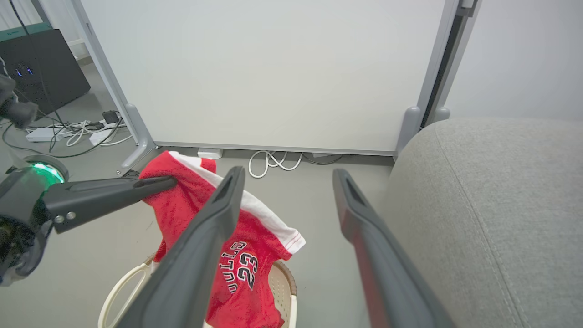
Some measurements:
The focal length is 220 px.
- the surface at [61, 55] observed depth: 1500 millimeters
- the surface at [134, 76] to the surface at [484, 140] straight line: 922 millimeters
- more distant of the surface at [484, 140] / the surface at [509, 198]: the surface at [484, 140]
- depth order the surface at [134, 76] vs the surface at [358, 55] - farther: the surface at [134, 76]
